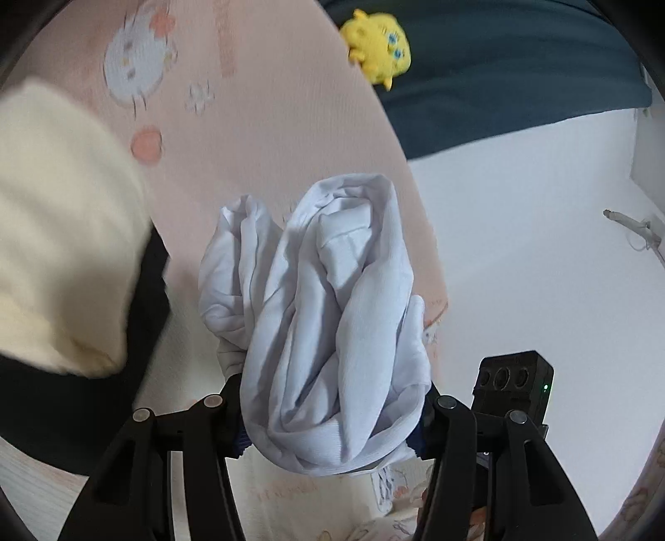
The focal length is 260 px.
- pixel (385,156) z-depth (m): 0.456
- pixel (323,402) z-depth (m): 0.079
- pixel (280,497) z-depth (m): 0.306
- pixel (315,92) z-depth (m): 0.343
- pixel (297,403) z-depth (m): 0.085
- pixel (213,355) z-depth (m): 0.352
